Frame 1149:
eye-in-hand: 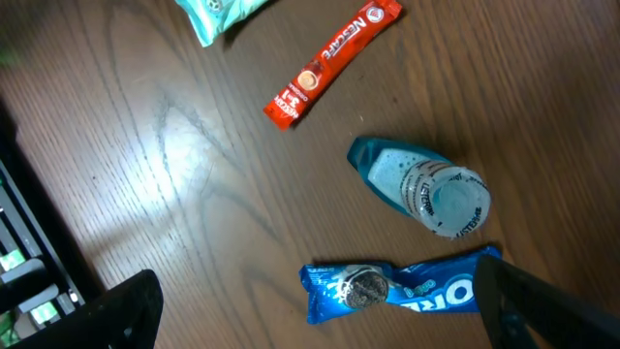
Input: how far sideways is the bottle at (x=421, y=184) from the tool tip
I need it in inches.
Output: right by 2
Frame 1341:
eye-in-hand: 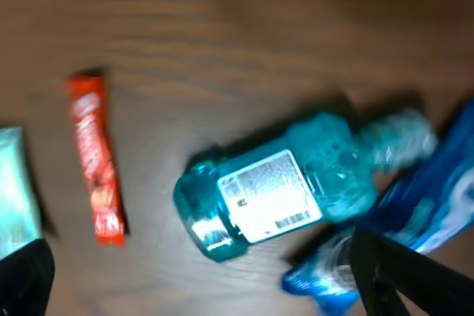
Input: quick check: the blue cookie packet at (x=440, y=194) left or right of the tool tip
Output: right
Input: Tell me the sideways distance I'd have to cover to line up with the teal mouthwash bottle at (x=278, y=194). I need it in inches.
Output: right by 2
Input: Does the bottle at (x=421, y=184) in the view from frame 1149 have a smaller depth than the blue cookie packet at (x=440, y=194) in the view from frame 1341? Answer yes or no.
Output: yes
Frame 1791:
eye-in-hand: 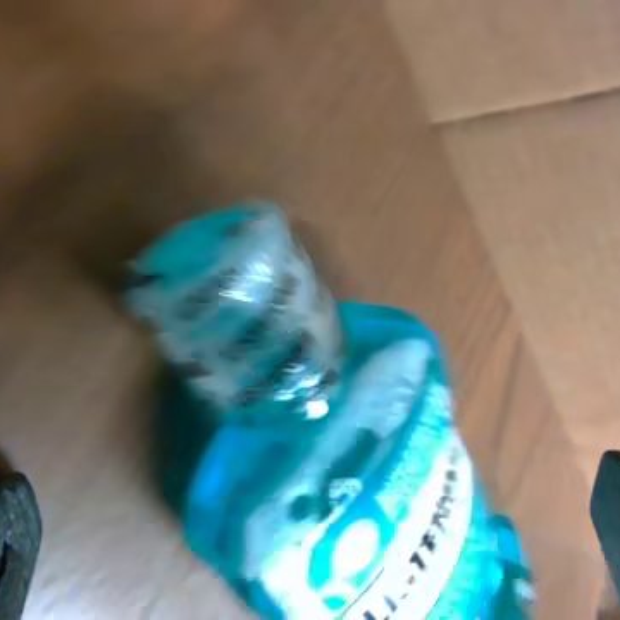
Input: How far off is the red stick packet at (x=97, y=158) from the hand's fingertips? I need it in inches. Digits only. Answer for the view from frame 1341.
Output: 7
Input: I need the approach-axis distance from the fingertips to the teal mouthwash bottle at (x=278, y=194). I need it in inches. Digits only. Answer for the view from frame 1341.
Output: 4
